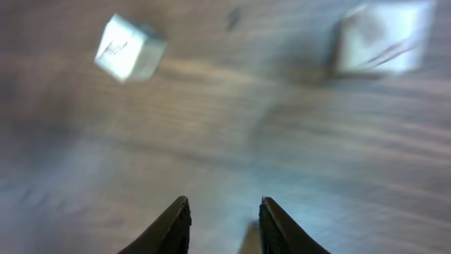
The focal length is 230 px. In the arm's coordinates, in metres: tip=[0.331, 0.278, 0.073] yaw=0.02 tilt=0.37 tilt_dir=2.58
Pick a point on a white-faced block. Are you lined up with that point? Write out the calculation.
White-faced block: pixel (132, 46)
Going straight down, the gripper lands at: (257, 150)
Gap right in the image: about -0.081 m
Gap up in the image: about 0.072 m
Image right, in the arm's axes = (cos(yaw), sin(yaw)) = (cos(0.02), sin(0.02)) = (1.000, 0.020)
Image up, in the arm's axes = (-sin(yaw), cos(yaw)) = (-0.020, 1.000)
Move = gap right * image right + gap up * image up = -0.081 * (1.000, 0.020) + 0.072 * (-0.020, 1.000) = (-0.082, 0.070) m
Target = tip + move = (0.331, 0.278) + (-0.082, 0.070) = (0.249, 0.348) m
Length of the move = sqrt((-0.082)^2 + 0.070^2) = 0.108 m
Lined up (within 0.02 m)? 0.108 >= 0.02, so no
